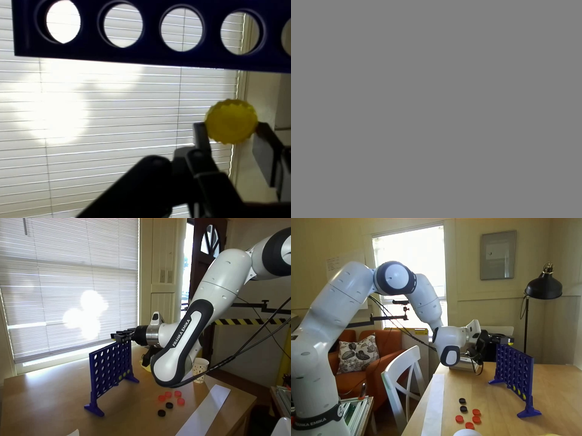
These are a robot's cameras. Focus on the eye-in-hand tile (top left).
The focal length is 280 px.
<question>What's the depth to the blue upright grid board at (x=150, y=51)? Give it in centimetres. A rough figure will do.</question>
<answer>16 cm or so.</answer>
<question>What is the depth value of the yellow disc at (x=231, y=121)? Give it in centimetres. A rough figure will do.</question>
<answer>It's 16 cm away.</answer>
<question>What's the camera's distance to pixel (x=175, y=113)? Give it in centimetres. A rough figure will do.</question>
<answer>Somewhere near 73 cm.</answer>
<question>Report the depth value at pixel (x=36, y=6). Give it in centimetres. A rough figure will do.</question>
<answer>Looks like 16 cm.</answer>
